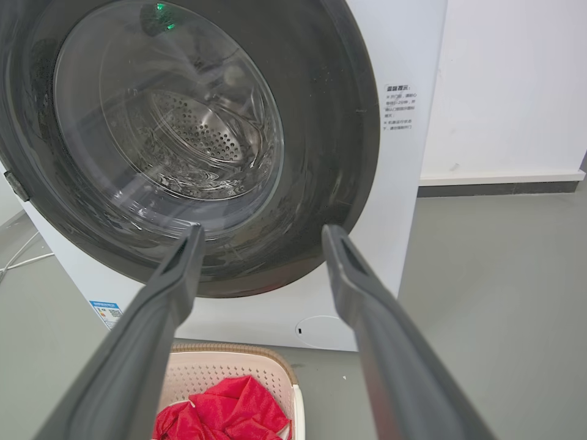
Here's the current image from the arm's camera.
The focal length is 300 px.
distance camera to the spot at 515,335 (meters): 0.632
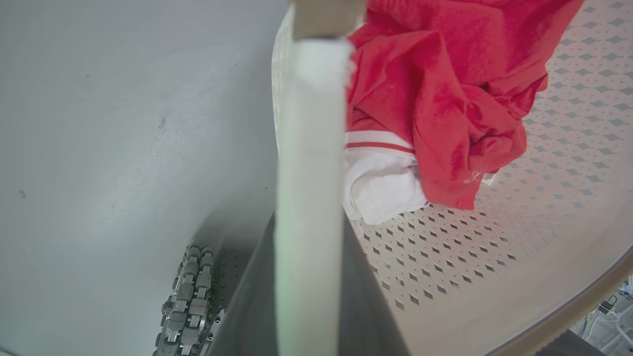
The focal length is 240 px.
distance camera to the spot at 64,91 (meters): 0.317
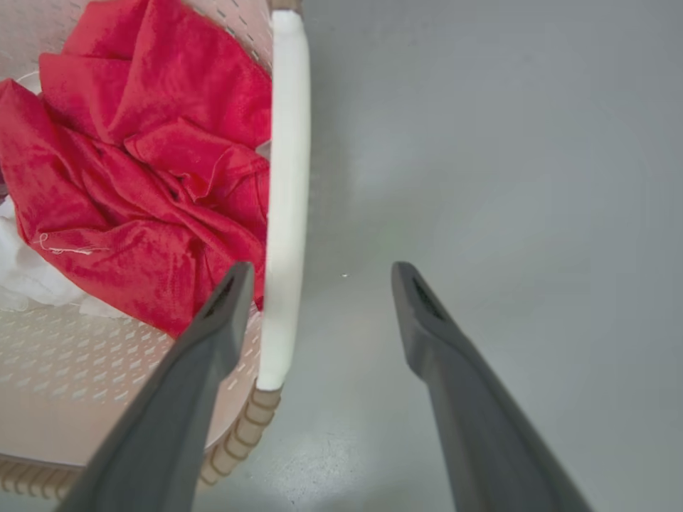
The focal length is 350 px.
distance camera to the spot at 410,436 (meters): 0.301
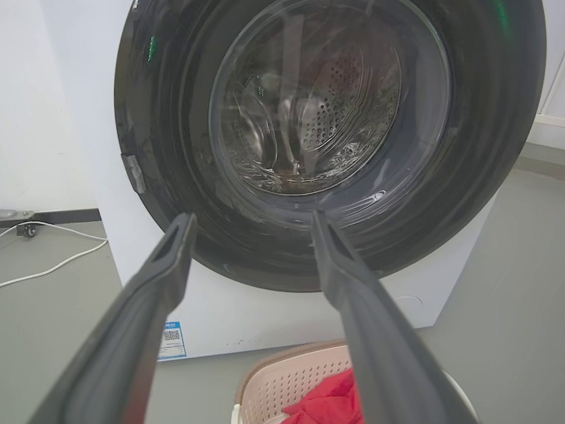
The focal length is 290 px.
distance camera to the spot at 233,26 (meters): 0.286
